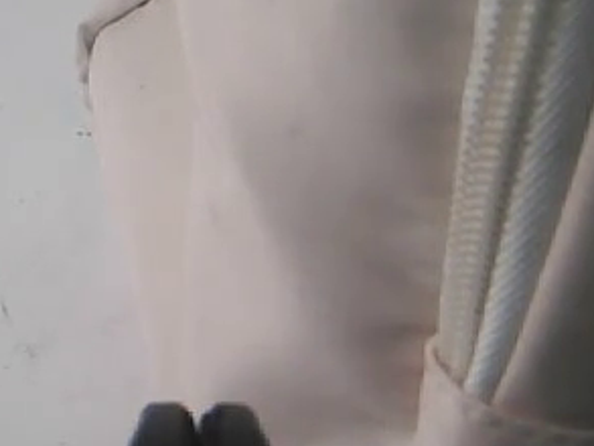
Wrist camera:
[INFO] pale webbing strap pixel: column 536, row 73
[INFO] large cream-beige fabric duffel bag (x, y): column 351, row 177
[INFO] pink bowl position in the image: not in this picture
